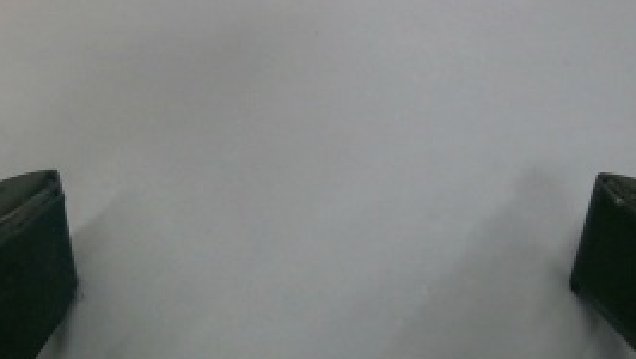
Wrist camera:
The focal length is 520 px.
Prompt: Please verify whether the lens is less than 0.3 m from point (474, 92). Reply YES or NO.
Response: YES.

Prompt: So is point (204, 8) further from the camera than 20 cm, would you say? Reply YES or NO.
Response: NO.

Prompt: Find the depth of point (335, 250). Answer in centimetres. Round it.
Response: 10 cm.

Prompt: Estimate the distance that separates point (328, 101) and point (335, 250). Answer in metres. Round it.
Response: 0.03 m.

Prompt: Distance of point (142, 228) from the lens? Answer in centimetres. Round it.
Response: 10 cm.

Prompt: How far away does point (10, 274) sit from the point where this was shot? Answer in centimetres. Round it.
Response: 7 cm.

